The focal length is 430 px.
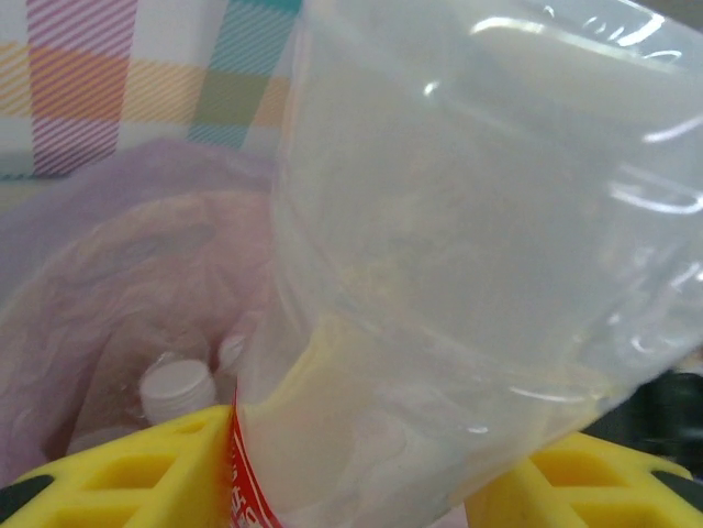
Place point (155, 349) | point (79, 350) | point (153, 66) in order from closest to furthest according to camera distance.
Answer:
point (79, 350)
point (155, 349)
point (153, 66)

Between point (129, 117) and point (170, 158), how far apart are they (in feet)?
1.244

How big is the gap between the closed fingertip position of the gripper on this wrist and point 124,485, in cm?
4.3

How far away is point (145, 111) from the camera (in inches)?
20.40

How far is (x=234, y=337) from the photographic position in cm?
38.4

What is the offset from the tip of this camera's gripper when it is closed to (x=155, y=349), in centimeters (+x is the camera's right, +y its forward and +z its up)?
(-15.1, 24.6, -3.1)

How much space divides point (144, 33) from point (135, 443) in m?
0.483

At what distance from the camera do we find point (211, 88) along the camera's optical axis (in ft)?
1.756

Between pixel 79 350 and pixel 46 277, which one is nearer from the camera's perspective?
pixel 46 277

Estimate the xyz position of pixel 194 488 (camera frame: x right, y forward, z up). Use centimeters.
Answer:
(-2.3, 6.5, -3.4)

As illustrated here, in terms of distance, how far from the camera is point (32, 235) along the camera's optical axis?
0.162 metres

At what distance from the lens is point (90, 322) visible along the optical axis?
262 mm

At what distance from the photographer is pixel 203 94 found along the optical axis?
53.6 centimetres

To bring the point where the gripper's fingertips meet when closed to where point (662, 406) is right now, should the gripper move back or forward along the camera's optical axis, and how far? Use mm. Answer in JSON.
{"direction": "forward", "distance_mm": 141}

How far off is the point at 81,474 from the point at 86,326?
23.0 cm

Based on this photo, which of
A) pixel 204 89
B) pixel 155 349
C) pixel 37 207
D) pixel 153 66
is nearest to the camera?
pixel 37 207

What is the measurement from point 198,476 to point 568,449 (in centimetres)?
5.9

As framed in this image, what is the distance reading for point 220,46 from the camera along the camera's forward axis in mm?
491

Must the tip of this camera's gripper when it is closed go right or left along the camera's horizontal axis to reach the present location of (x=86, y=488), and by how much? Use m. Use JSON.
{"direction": "left", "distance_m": 0.037}

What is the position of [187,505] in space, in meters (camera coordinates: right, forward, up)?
(-0.023, 0.062, -0.035)

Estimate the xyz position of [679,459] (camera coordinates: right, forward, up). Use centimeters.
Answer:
(19.0, 24.3, -11.0)

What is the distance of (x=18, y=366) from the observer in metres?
0.194

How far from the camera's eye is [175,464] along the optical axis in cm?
6.5

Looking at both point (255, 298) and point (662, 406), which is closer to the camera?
point (662, 406)

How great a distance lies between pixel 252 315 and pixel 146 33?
315 millimetres

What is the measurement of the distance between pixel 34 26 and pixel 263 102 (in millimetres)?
269
